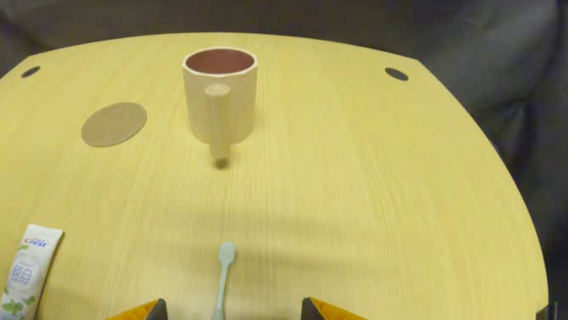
sensor-to-point [176, 234] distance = 0.215 m
sensor-to-point [306, 118] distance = 0.358 m
sensor-to-point [292, 38] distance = 0.585 m
sensor-to-point [212, 73] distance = 0.299 m
sensor-to-point [162, 96] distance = 0.358 m
sensor-to-point [280, 210] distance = 0.251 m
point [164, 286] distance from lens = 0.179 m
